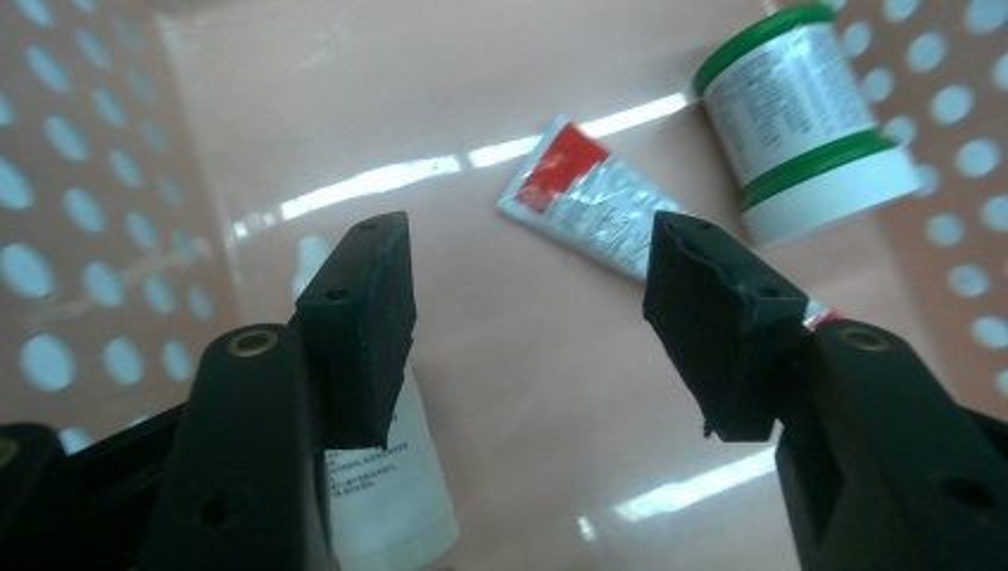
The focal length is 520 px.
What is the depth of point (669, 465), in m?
0.150
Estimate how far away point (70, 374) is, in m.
0.084
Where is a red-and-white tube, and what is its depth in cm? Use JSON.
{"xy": [593, 208], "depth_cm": 15.1}
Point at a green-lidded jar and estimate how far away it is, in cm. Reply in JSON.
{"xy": [807, 113], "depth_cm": 12.7}
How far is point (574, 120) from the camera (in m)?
0.162
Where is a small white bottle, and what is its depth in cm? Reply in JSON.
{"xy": [386, 493], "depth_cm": 11.9}
